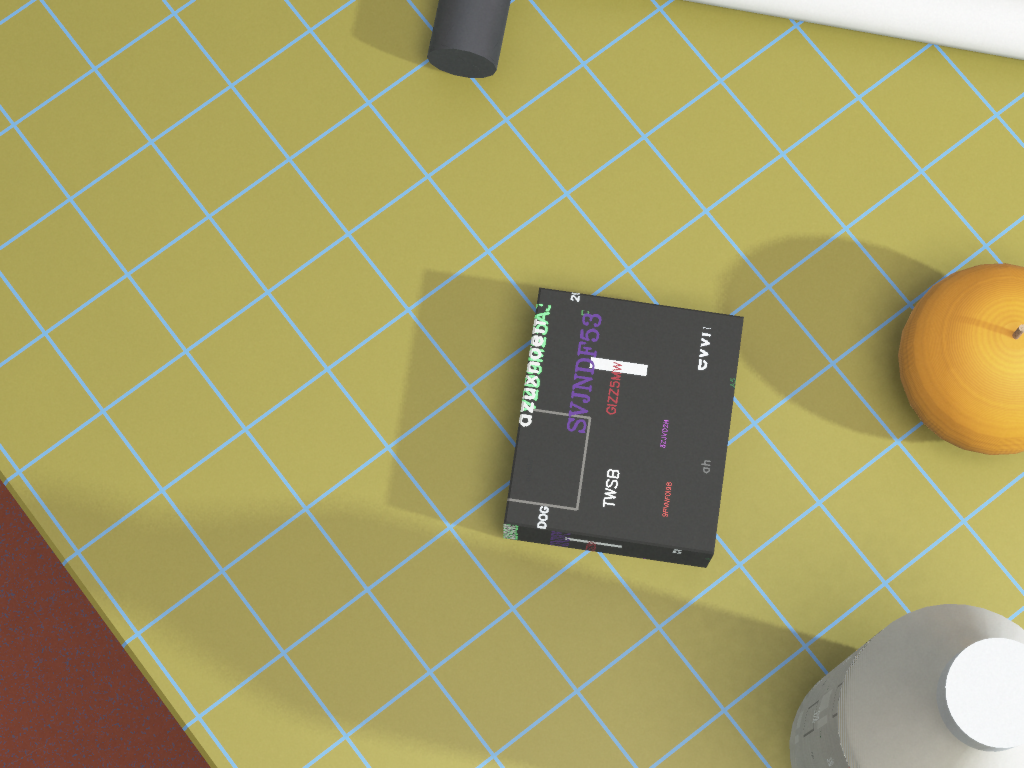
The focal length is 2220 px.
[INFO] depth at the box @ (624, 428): 79.0 centimeters
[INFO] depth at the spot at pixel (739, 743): 79.3 centimeters
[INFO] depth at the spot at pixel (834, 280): 83.6 centimeters
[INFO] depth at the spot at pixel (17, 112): 85.0 centimeters
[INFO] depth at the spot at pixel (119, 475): 81.6 centimeters
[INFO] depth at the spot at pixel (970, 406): 77.0 centimeters
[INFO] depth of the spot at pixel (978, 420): 77.2 centimeters
